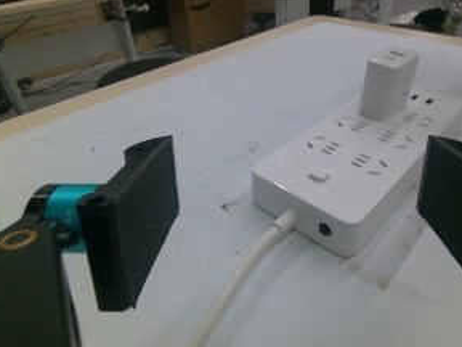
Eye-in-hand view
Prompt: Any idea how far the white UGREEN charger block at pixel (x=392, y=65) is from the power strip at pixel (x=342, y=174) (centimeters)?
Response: about 10.0 cm

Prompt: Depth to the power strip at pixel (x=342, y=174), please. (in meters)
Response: about 0.238 m

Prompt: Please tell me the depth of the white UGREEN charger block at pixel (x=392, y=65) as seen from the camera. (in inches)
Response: about 10.6 in

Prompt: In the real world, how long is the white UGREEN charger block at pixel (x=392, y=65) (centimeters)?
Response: about 6.2 cm

